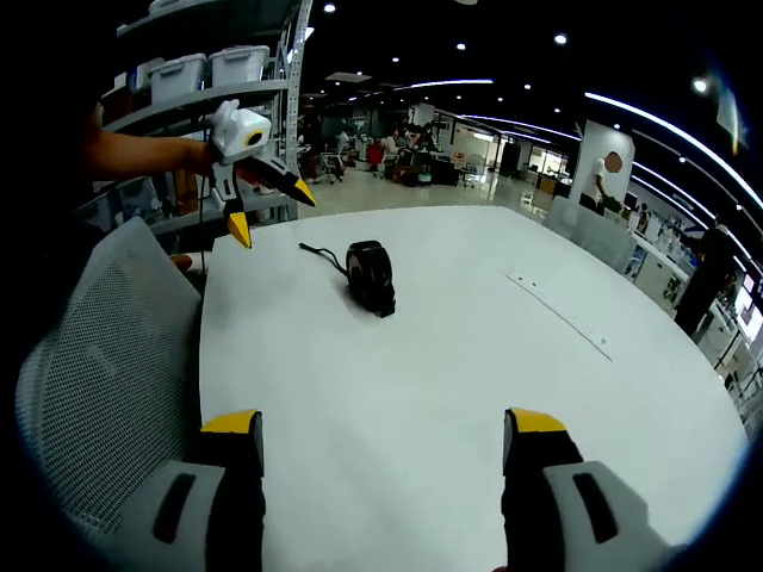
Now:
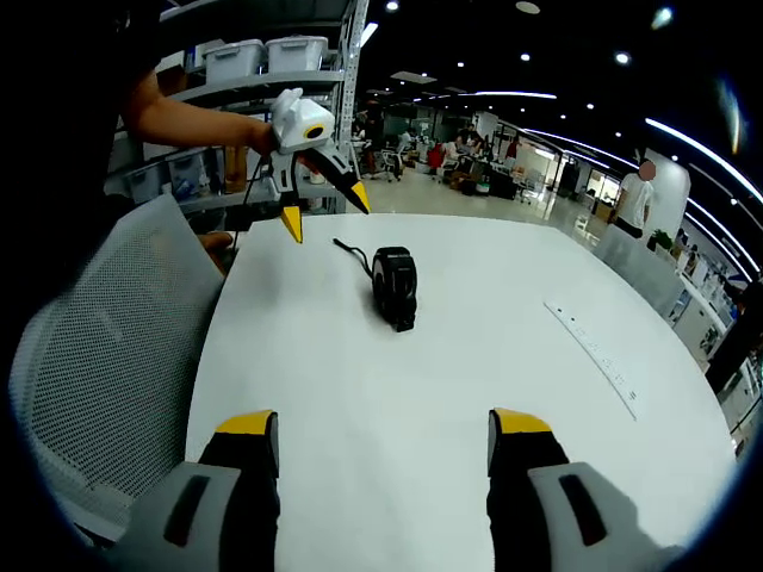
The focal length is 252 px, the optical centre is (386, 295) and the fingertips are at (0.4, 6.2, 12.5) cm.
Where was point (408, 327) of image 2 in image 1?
[390, 312]
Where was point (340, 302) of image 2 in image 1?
[318, 299]
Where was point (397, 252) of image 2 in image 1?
[370, 245]
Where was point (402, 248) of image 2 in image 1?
[373, 241]
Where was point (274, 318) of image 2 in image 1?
[261, 325]
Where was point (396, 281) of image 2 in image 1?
[374, 271]
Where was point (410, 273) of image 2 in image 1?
[385, 262]
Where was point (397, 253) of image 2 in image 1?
[370, 246]
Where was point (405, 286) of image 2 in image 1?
[383, 274]
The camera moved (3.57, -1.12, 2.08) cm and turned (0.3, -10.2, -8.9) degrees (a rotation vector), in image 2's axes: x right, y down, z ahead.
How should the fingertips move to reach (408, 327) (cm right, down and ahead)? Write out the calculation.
Match in image 1: (390, 312)
Lens distortion: small
Without the rotation = (390, 312) rotated by (-0.3, 10.2, 8.9) degrees = (432, 318)
Disparity in x = 432 − 408 = 24 px
Pixels from centre = 432 − 386 = 46 px
Depth = (focal length × move right − pixels from centre × move ahead) / disparity = (252 × 3.57 − 46 × 2.08) / 24 = (899.64 − 95.68) / 24 = 803.96 / 24 = 33.5 cm
Right of the camera = (x − centre x) × depth / focal length = (408 − 386) × 33.5 / 252 = 2.9 cm
Down from the camera = (y − centre y) × depth / focal length = (327 − 295) × 33.5 / 252 = 4.3 cm
Offset = (right, down, depth) − fingertips = (2.9, 4.3, 33.5) − (0.4, 6.2, 12.5) = (2.5, -1.9, 21.0) cm
Would the fingertips close on that exact spot? no
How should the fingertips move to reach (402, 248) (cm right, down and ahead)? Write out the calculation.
Match in image 1: (373, 241)
Lens distortion: small
Without the rotation = (373, 241) rotated by (-0.3, 10.2, 8.9) degrees = (426, 244)
Disparity in x = 426 − 402 = 24 px
Pixels from centre = 426 − 386 = 40 px
Depth = (focal length × move right − pixels from centre × move ahead) / disparity = (252 × 3.57 − 40 × 2.08) / 24 = (899.64 − 83.2) / 24 = 816.44 / 24 = 34.0 cm
Right of the camera ≈ 2.1 cm
Down from the camera ≈ -6.5 cm
Offset = (right, down, depth) − fingertips = (2.1, -6.5, 34.0) − (0.4, 6.2, 12.5) = (1.7, -12.7, 21.5) cm
Would the fingertips close on that exact spot? no
